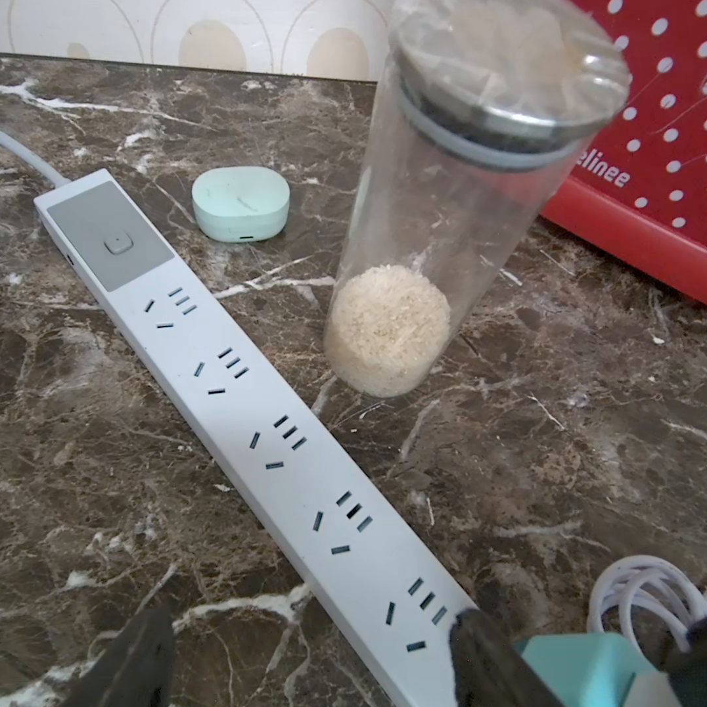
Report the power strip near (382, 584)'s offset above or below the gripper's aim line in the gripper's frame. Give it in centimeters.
Move the gripper 5.7 centimeters down.
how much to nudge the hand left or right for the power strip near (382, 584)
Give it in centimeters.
That's 2.9 centimeters right.
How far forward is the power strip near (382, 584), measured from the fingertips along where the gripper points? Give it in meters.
Looks like 0.059 meters.
